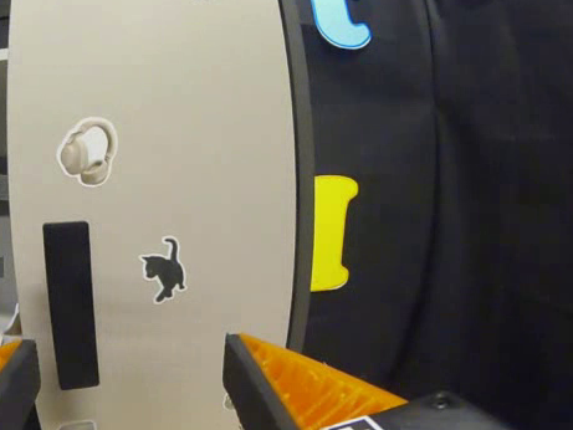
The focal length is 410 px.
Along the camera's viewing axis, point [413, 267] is 112 cm out.
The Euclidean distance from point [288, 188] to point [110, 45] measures 22 cm.
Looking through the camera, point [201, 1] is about 32 cm away.
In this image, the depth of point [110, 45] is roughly 28 cm.
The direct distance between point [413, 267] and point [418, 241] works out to 8 cm.
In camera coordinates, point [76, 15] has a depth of 25 cm.
